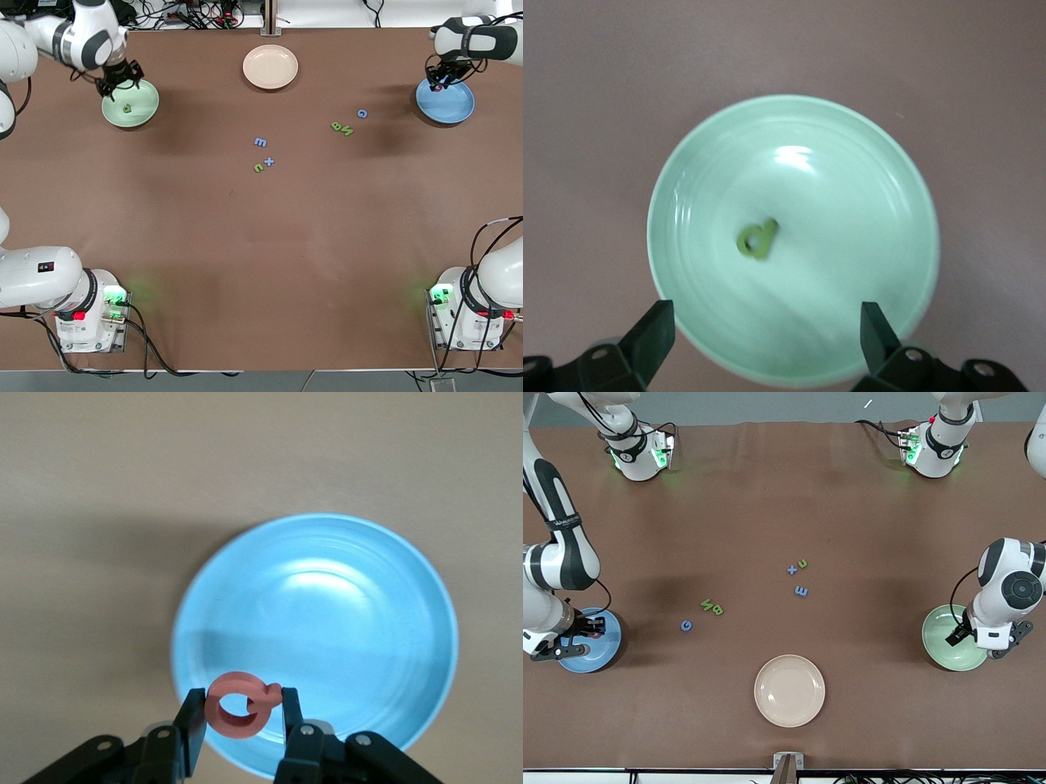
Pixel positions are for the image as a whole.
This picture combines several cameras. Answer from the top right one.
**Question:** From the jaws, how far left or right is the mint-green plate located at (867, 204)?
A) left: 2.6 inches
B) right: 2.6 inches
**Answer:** B) right: 2.6 inches

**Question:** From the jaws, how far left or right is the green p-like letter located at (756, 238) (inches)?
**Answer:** Left: 0.5 inches.

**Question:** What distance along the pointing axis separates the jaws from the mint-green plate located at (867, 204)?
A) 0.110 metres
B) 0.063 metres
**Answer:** B) 0.063 metres

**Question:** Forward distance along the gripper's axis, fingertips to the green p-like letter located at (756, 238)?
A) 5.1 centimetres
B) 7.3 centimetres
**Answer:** B) 7.3 centimetres

